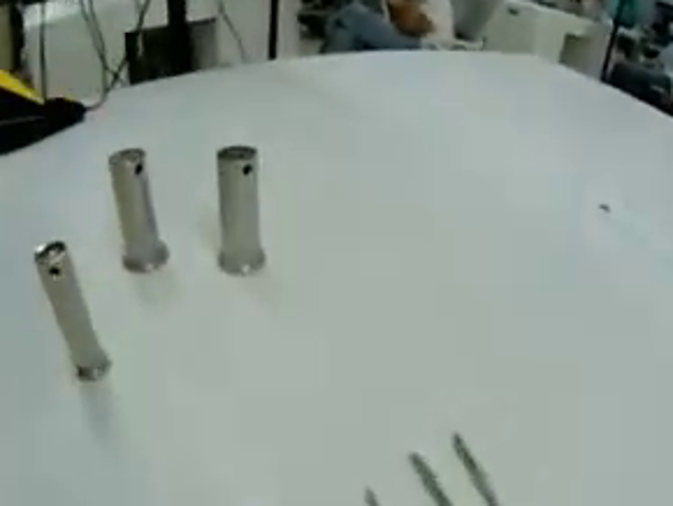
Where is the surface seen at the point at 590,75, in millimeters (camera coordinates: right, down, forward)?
(2004, -1511, 3411)

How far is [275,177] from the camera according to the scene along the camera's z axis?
13.79 inches

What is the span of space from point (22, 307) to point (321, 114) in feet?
1.083

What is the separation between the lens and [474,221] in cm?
31.8

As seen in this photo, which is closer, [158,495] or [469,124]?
[158,495]

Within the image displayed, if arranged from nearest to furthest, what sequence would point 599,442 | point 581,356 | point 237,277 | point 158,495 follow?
point 158,495
point 599,442
point 581,356
point 237,277

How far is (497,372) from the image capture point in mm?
210

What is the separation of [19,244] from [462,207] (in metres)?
0.299

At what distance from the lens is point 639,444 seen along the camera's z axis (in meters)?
0.177

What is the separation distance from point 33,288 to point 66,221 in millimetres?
72

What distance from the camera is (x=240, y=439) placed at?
0.173m

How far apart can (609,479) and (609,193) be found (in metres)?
0.301

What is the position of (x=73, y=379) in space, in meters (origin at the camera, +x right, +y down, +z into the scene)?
(-0.117, 0.052, 0.190)

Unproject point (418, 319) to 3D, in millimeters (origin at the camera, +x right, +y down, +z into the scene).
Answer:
(40, 32, 236)

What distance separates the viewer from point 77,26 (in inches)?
67.08

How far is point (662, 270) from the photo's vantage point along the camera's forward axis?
29.9 cm

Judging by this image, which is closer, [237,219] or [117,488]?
[117,488]

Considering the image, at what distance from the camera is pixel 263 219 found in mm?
303

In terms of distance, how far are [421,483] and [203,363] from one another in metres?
0.105

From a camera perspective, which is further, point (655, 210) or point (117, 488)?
point (655, 210)

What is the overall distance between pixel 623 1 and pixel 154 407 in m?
4.027

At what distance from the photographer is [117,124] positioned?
1.468 ft

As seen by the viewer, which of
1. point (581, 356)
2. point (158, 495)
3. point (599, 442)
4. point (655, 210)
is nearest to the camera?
point (158, 495)
